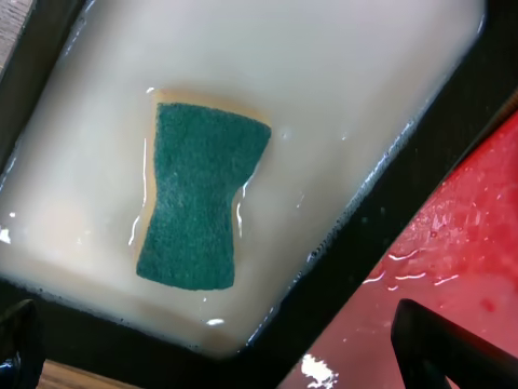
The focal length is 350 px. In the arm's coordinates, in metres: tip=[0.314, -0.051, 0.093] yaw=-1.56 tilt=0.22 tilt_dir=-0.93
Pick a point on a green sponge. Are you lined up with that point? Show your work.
Green sponge: at (195, 195)
Spot straight below the gripper: (184, 203)
Gap right in the image ≈ 0.006 m
Gap up in the image ≈ 0.004 m
Image right, in the arm's axes = (cos(yaw), sin(yaw)) = (cos(-1.56), sin(-1.56)) = (0.011, -1.000)
Image up, in the arm's axes = (-sin(yaw), cos(yaw)) = (1.000, 0.011)
Move = gap right · image right + gap up · image up = 0.006 · (0.011, -1.000) + 0.004 · (1.000, 0.011) = (0.004, -0.006) m
Goal = tip + move = (0.314, -0.051) + (0.004, -0.006) = (0.318, -0.057) m
Distance to move = √(0.004² + (-0.006)²) = 0.007 m
Lined up (within 0.02 m)? 0.007 < 0.02, so yes
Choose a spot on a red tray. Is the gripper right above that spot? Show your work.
Red tray: at (498, 249)
Spot straight below the gripper: (184, 203)
Gap right in the image ≈ 0.216 m
Gap up in the image ≈ -0.049 m
Image right, in the arm's axes = (cos(yaw), sin(yaw)) = (cos(-1.56), sin(-1.56)) = (0.011, -1.000)
Image up, in the arm's axes = (-sin(yaw), cos(yaw)) = (1.000, 0.011)
Move = gap right · image right + gap up · image up = 0.216 · (0.011, -1.000) + (-0.049) · (1.000, 0.011) = (-0.047, -0.217) m
Goal = tip + move = (0.314, -0.051) + (-0.047, -0.217) = (0.267, -0.268) m
Distance to move = √((-0.047)² + (-0.217)²) = 0.222 m
Lined up (within 0.02 m)? 0.222 ≥ 0.02, so no
